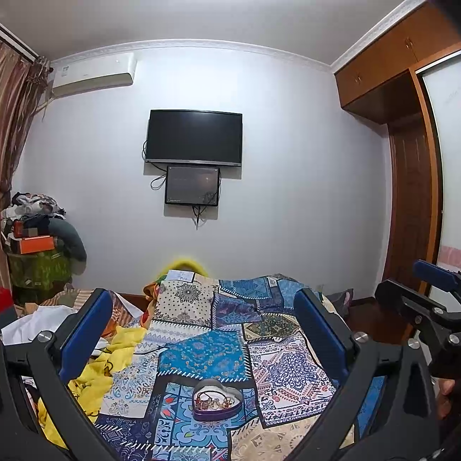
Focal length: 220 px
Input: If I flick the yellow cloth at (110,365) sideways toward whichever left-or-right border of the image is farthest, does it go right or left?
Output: right
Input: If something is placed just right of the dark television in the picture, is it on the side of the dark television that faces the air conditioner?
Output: no
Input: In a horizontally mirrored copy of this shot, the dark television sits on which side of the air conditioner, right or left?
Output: left
